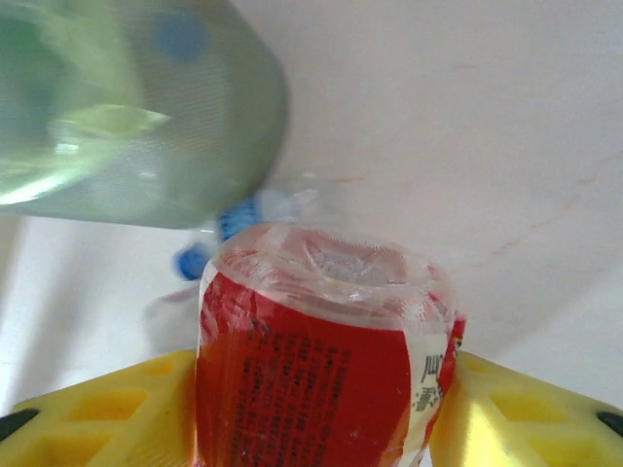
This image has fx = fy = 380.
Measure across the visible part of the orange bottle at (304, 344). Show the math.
Real size ≈ 5.1 cm
Endpoints: (199, 343), (457, 347)
Size in the image = √((457 - 199)² + (347 - 343)²) = 258 px
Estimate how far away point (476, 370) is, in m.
0.08
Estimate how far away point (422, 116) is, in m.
0.30
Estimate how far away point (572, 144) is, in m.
0.25
